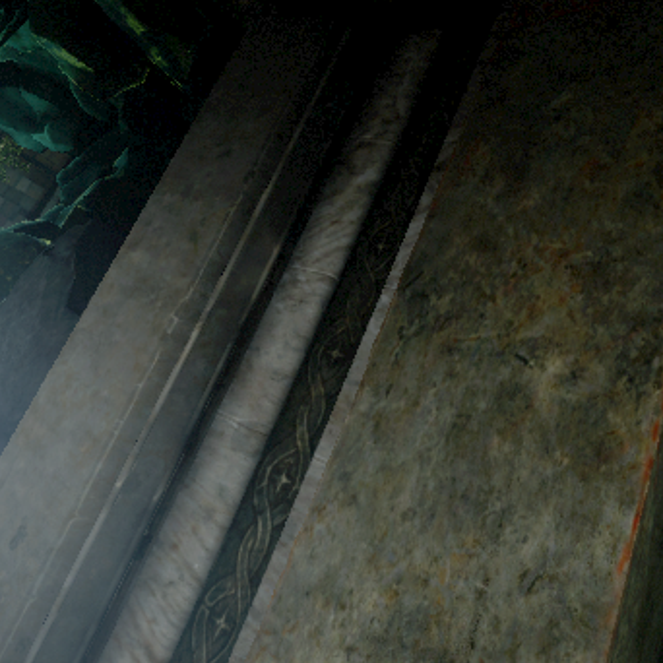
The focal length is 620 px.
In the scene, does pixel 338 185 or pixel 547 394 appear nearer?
pixel 547 394

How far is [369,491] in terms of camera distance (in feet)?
4.13

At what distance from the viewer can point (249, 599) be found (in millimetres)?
1680

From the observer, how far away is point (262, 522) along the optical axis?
174 cm

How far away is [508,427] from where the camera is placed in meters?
1.13

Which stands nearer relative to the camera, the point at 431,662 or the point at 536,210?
the point at 431,662

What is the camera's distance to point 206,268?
2.02 meters

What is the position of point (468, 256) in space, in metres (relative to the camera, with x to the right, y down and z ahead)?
(0.30, -0.16, 1.30)

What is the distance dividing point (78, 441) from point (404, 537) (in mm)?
1200

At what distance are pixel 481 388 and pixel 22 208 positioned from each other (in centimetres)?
3889

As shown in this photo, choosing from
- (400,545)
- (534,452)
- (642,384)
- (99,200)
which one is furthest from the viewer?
(99,200)

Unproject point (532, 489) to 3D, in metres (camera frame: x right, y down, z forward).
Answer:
(0.34, 0.26, 1.07)

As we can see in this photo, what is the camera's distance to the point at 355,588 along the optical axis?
121 centimetres

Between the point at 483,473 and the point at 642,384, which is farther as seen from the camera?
the point at 483,473

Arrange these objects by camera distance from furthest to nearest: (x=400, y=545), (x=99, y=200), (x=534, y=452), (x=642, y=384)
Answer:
(x=99, y=200) > (x=400, y=545) > (x=534, y=452) > (x=642, y=384)

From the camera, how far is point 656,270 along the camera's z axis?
1054 millimetres

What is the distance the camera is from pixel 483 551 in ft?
3.58

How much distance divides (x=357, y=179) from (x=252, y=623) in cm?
122

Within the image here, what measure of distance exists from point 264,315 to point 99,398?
0.55 m

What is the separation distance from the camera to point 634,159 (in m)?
1.14

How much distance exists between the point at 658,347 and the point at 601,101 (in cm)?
57

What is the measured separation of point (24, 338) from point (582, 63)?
18.6ft

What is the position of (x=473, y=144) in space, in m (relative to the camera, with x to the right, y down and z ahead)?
(0.34, -0.45, 1.41)
